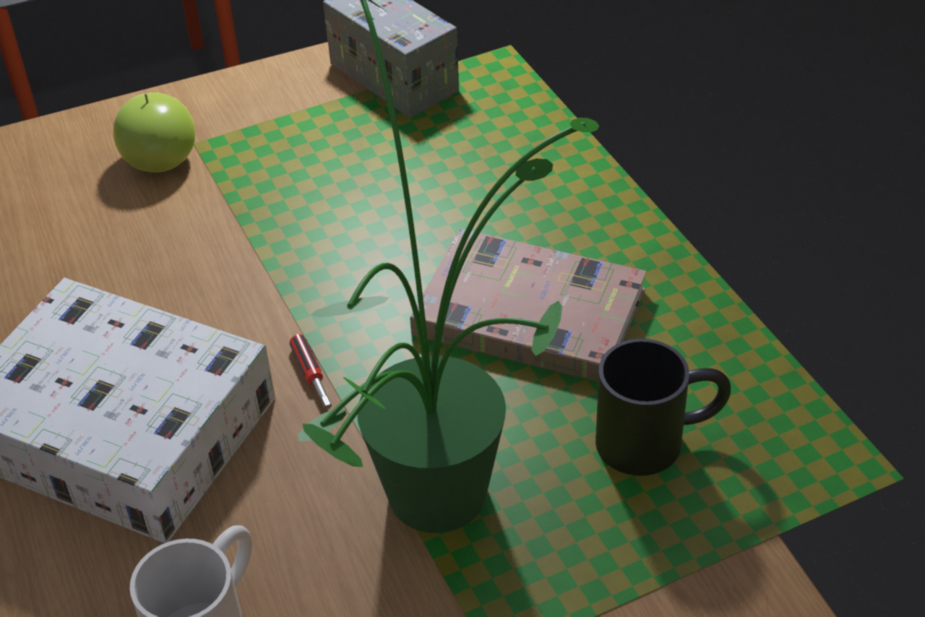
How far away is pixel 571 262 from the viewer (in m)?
1.252

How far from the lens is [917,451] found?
2.263m

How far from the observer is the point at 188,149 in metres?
1.371

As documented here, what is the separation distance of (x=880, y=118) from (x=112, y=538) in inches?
84.59

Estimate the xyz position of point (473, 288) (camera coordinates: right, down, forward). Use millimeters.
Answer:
(9, -17, 1233)

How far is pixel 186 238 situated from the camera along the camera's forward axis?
132.4 centimetres

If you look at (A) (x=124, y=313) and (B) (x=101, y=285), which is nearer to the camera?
(A) (x=124, y=313)

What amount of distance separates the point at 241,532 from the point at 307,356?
21.8 cm

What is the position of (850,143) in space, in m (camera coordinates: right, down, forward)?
(0.748, -0.319, 2.809)

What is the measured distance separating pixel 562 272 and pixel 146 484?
1.324 ft

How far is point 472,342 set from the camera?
120.4 centimetres

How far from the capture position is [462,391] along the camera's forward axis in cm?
104.9

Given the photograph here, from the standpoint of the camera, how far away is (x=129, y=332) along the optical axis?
1.151 meters

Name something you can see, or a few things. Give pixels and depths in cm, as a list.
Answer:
- mug (191, 577): 101.6 cm
- book (527, 294): 122.6 cm

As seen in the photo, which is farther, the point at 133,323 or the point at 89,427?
the point at 133,323

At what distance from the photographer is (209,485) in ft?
3.661

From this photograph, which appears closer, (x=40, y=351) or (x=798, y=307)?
(x=40, y=351)

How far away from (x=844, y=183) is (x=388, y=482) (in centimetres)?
188.3
